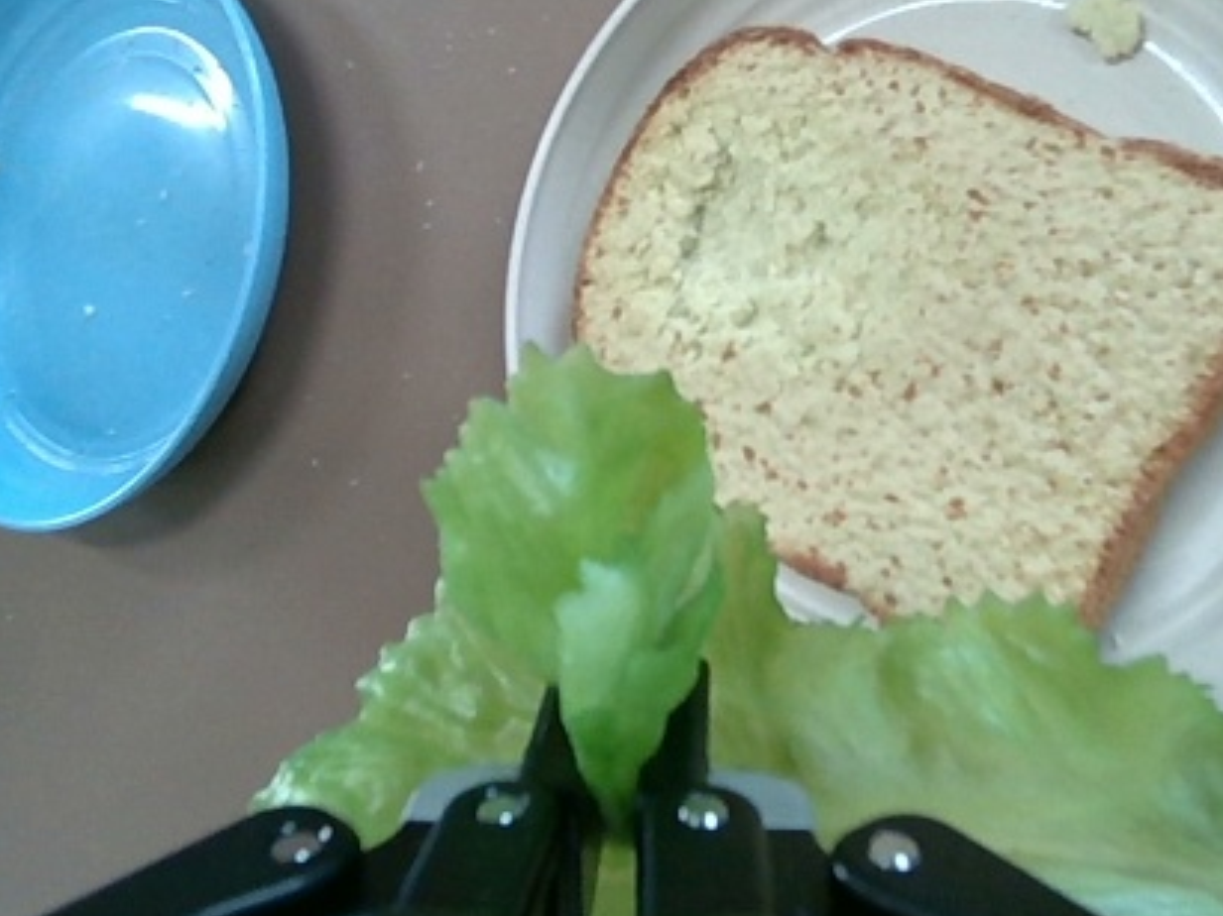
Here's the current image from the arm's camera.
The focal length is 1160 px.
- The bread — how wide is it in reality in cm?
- 14.1 cm.
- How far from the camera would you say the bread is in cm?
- 23.2 cm.
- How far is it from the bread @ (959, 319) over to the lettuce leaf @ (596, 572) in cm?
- 11.8 cm.
